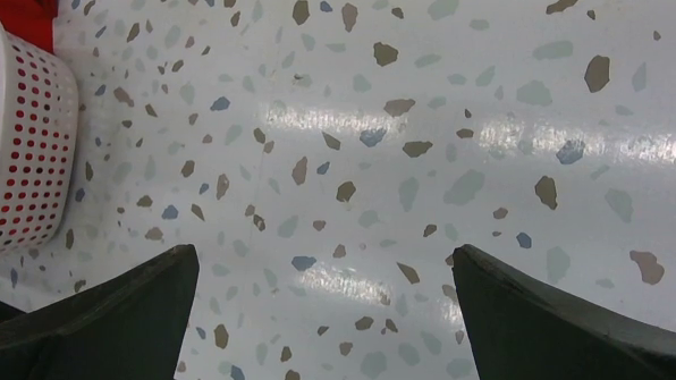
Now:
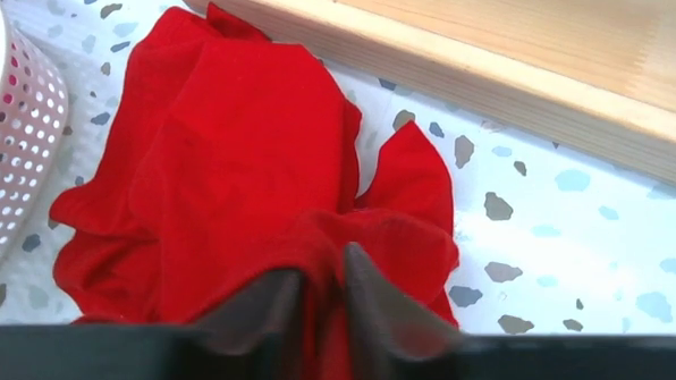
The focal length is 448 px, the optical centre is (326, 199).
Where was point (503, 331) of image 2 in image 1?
[406, 157]
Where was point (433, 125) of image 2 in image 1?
[323, 4]
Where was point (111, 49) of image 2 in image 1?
[96, 36]
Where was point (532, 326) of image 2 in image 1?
[431, 144]
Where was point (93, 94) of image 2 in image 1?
[92, 74]
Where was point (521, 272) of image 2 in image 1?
[413, 102]
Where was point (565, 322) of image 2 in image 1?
[458, 134]
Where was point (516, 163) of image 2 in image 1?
[394, 10]
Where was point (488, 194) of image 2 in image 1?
[375, 45]
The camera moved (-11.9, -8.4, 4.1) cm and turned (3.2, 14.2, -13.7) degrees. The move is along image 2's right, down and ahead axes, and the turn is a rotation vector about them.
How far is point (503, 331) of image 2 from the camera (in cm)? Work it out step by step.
Match in image 1: (406, 157)
Lens distortion: small
With the camera's turn undone = (406, 157) rotated by (-3.2, -14.2, 13.7) degrees = (300, 189)
Shift in x = 300 - 503 = -203 px
Pixels from centre = 300 - 326 = -26 px
Depth = (focal length · move right - pixels from centre · move ahead) / shift = (448 · (-11.9) - (-26) · 4.1) / (-203) = (-5331.2 - (-106.6)) / (-203) = -5224.6 / (-203) = 25.7 cm
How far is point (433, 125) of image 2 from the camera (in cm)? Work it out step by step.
Match in image 1: (323, 4)
Lens distortion: small
With the camera's turn undone = (323, 4) rotated by (-3.2, -14.2, 13.7) degrees = (256, 21)
Shift in x = 256 - 433 = -177 px
Pixels from centre = 256 - 326 = -70 px
Depth = (focal length · move right - pixels from centre · move ahead) / shift = (448 · (-11.9) - (-70) · 4.1) / (-177) = (-5331.2 - (-287)) / (-177) = -5044.2 / (-177) = 28.5 cm
